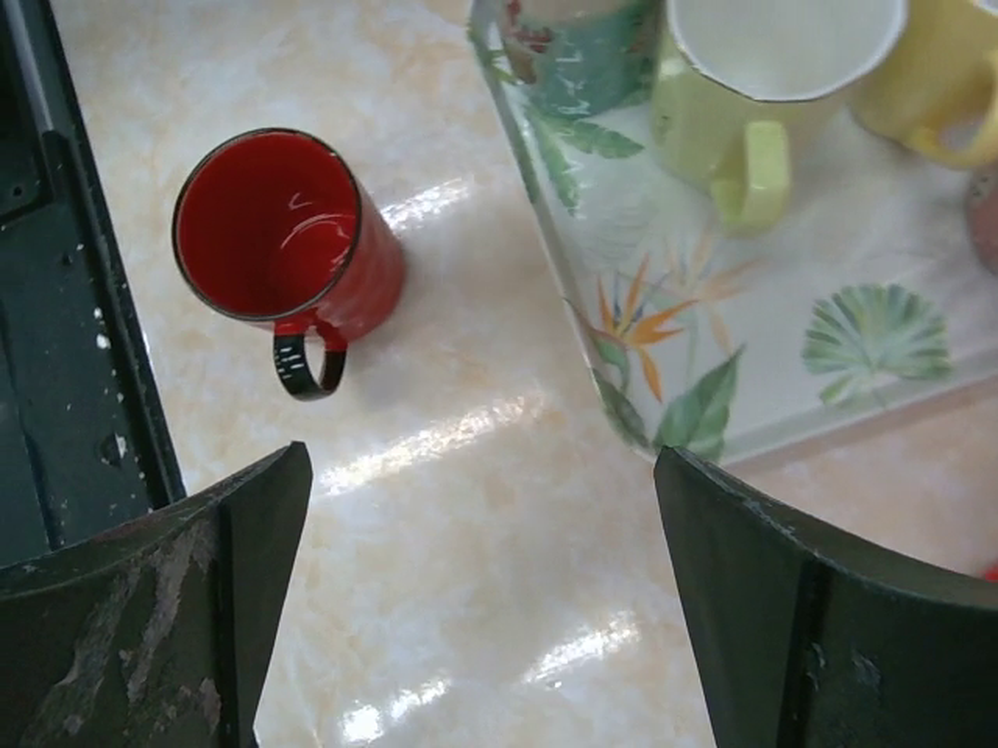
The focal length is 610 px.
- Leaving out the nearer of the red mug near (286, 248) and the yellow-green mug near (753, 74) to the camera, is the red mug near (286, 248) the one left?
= yes
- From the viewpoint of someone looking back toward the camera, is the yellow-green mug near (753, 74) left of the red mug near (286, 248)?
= yes
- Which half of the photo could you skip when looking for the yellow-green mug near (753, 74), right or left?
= left
